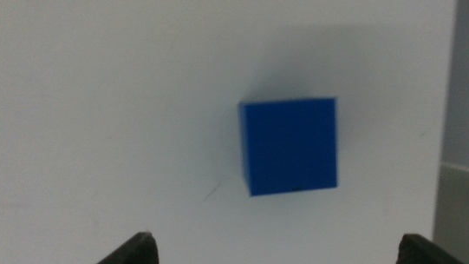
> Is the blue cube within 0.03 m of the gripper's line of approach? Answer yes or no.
Yes
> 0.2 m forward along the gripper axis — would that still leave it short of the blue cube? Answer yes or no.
No
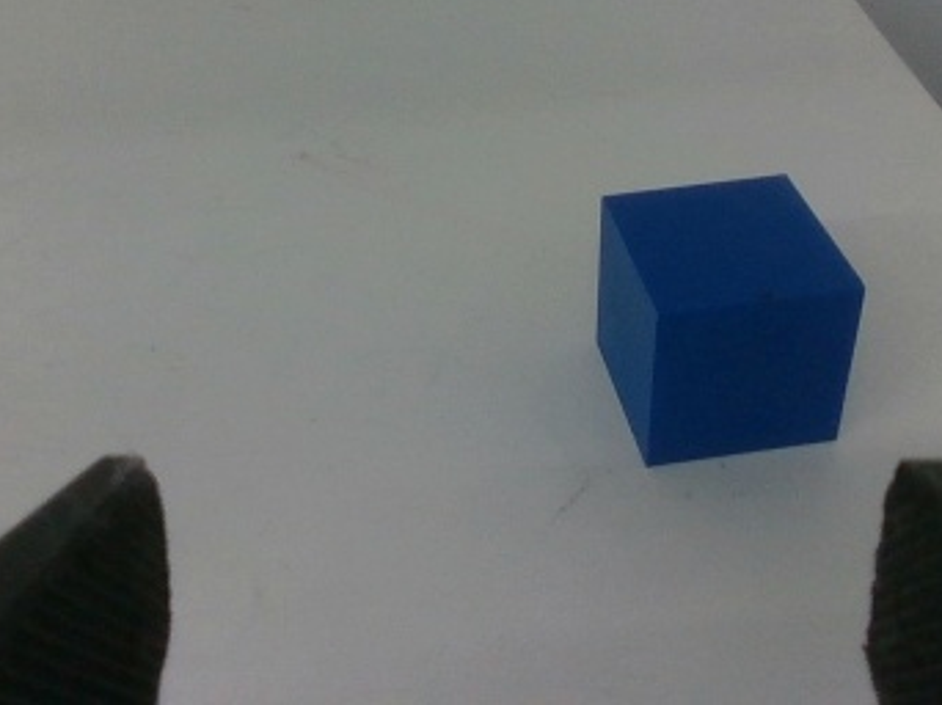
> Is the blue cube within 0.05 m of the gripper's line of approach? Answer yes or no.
No
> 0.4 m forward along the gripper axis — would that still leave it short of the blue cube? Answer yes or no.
No
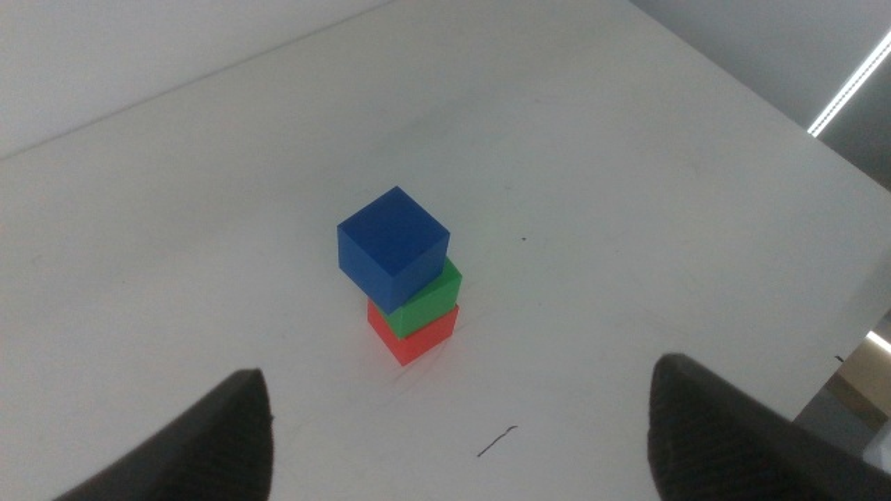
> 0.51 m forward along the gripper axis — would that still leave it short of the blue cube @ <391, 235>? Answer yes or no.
No
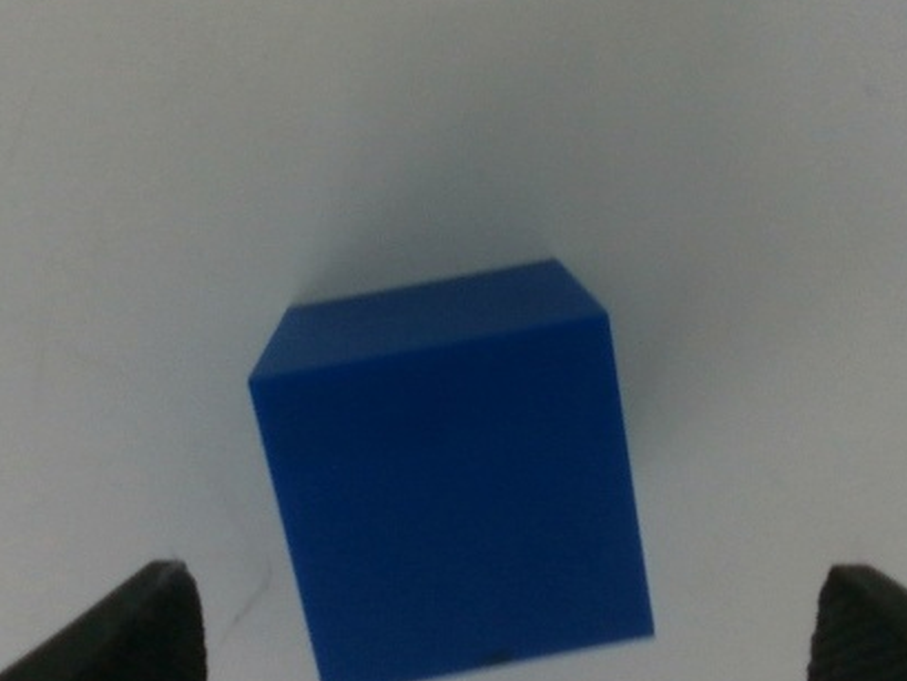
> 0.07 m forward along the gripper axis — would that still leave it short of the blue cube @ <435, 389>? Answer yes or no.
No
